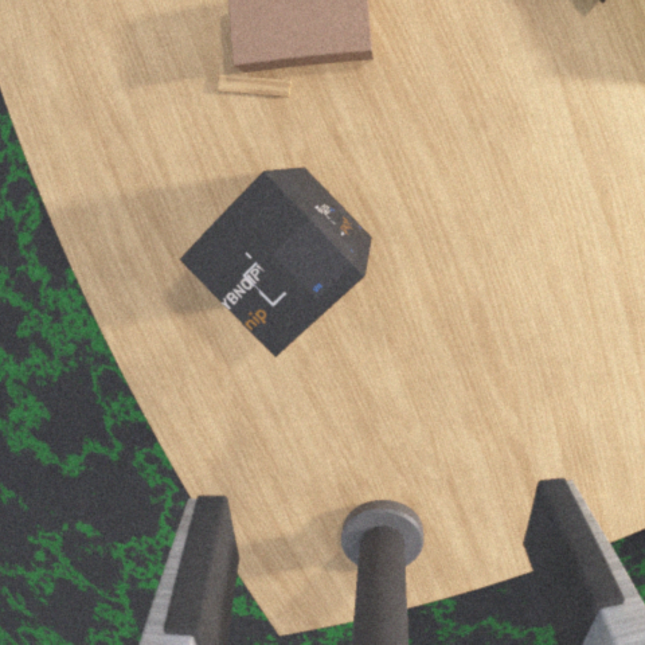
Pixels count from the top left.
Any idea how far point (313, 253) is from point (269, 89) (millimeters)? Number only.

216

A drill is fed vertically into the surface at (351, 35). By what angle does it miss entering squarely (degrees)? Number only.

0

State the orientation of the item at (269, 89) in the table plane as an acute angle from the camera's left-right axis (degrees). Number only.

7

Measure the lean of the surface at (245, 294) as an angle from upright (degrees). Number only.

90

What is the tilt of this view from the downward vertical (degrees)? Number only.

18

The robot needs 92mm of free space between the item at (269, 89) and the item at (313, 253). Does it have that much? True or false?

false

